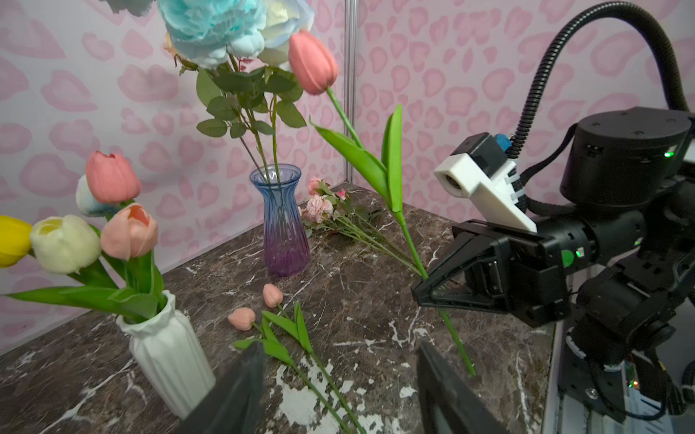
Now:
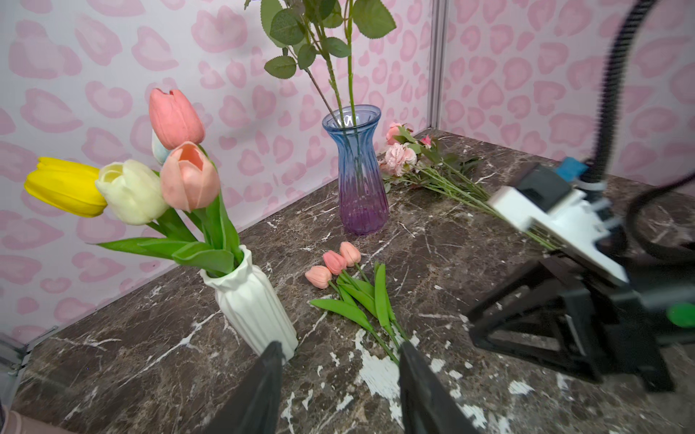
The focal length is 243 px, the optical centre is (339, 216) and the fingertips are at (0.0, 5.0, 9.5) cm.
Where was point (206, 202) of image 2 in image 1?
[144, 252]
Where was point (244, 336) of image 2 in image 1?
[158, 387]
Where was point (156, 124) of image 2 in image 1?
[94, 182]
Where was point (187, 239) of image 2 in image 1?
[110, 286]
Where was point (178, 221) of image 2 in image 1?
[102, 269]
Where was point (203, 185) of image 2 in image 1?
[147, 238]
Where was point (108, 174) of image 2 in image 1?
[44, 227]
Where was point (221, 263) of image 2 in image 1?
[145, 308]
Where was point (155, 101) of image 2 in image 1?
[97, 163]
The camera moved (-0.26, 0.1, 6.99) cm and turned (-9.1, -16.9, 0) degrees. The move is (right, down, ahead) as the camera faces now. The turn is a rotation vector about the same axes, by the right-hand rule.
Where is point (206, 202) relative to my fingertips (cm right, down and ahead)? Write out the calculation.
In image 1: (144, 252)
Lens distortion: small
Corrected for the turn = (144, 252) rotated by (9.1, 16.9, 0) degrees = (243, 210)
Shift in x = 243 - 206 = 37 px
Pixels from centre = 243 - 339 = -96 px
Depth = (focal length * move right - pixels from centre * move ahead) / shift = (243 * (-0.26) - (-96) * 6.99) / 37 = (-63.18 - (-671.04)) / 37 = 607.86 / 37 = 16.4 cm
Right of the camera = (x - centre x) * depth / focal length = (206 - 339) * 16.4 / 243 = -9.0 cm
Down from the camera = (y - centre y) * depth / focal length = (202 - 216) * 16.4 / 243 = -0.9 cm
From the fingertips = (right, down, depth) - fingertips = (-9.0, -0.9, 16.4) - (0.0, 5.0, 9.5) = (-9.0, -5.9, 6.9) cm
Is that point where the fingertips would close? no
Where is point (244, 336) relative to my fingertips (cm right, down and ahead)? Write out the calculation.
In image 1: (158, 387)
Lens distortion: small, but non-square pixels can throw off triangulation
Depth ~ 29.1 cm
Right of the camera ~ -11.4 cm
Down from the camera ~ 13.5 cm
From the fingertips = (right, down, depth) - fingertips = (-11.4, 13.5, 29.1) - (0.0, 5.0, 9.5) = (-11.4, 8.5, 19.6) cm
Is that point where the fingertips would close? no
